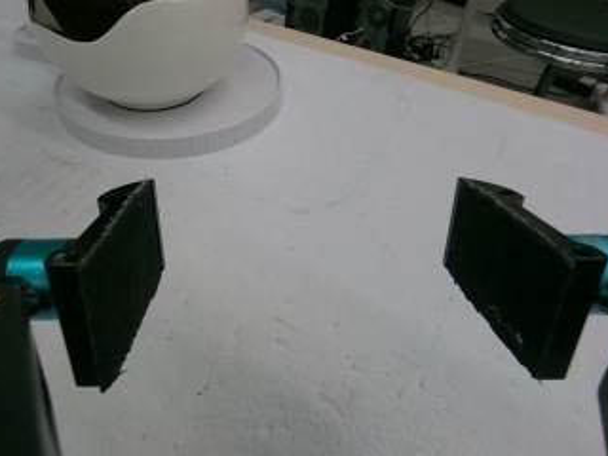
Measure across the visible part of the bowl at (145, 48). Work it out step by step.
Real size ≈ 11.1 cm
Edges: (46, 55), (232, 55)
Apparent size = 232 − 46 = 186 px
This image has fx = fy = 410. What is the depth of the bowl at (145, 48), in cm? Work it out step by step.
Distance from the camera = focal length × real size ÷ apparent size = 410 × 11.1 ÷ 186 = 24.5 cm
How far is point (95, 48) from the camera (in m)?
0.222
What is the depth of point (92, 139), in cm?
26.8
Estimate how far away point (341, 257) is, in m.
0.214
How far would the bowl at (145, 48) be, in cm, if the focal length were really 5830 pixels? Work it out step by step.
Distance from the camera = focal length × real size ÷ apparent size = 5830 × 11.1 ÷ 186 = 347.9 cm
